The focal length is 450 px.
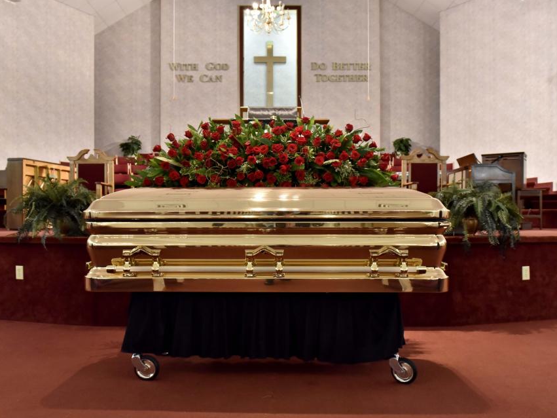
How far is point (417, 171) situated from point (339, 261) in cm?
511

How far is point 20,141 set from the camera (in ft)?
27.1

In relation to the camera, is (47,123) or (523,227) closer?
(523,227)

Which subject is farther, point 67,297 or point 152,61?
point 152,61

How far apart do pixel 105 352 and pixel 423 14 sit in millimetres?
10885

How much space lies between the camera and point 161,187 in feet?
7.62

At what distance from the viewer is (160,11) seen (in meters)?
10.9

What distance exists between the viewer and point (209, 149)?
2.40 meters

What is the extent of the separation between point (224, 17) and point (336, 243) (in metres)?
10.3

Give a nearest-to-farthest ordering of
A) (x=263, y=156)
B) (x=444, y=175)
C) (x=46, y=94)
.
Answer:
(x=263, y=156)
(x=444, y=175)
(x=46, y=94)

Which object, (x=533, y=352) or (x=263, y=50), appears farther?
(x=263, y=50)

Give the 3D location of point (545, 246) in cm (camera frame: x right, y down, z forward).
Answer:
(202, 28, 343)

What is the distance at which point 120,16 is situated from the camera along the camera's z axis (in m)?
10.9

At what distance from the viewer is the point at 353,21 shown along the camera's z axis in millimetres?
10901

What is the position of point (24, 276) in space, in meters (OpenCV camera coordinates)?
(-1.93, 0.52, 3.36)

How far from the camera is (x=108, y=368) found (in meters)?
2.36

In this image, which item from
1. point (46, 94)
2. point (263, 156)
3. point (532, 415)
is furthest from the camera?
point (46, 94)

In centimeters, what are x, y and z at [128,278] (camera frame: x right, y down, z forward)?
(-65, 30, 193)

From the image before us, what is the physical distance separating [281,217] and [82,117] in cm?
937

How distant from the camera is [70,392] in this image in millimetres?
2045

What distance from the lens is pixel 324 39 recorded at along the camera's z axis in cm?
1086

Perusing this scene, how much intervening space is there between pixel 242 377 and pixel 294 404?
40 centimetres

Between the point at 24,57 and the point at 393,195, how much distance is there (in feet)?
28.7
